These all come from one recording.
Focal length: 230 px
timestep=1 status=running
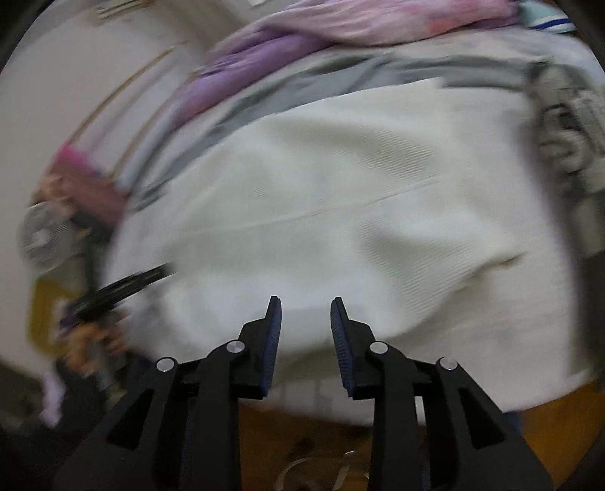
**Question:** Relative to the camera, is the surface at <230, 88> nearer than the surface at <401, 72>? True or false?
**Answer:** False

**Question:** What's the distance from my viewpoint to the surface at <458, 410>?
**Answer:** ~45 mm

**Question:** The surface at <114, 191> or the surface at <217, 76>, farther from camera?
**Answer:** The surface at <114, 191>

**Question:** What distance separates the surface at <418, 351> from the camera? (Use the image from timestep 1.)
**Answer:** ~180 mm

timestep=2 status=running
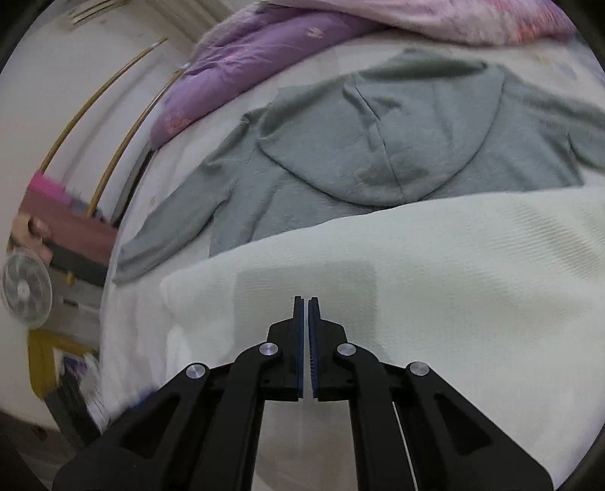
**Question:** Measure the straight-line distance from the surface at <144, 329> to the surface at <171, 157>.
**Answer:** ~502 mm

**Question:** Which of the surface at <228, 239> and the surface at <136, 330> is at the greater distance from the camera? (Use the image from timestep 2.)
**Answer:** The surface at <136, 330>

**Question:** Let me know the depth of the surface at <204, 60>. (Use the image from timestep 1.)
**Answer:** ~2203 mm

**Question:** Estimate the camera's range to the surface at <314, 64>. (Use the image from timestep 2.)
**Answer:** ~419 mm

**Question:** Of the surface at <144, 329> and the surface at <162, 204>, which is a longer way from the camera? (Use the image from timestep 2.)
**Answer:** The surface at <162, 204>

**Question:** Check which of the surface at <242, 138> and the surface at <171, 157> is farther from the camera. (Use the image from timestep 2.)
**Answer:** The surface at <171, 157>

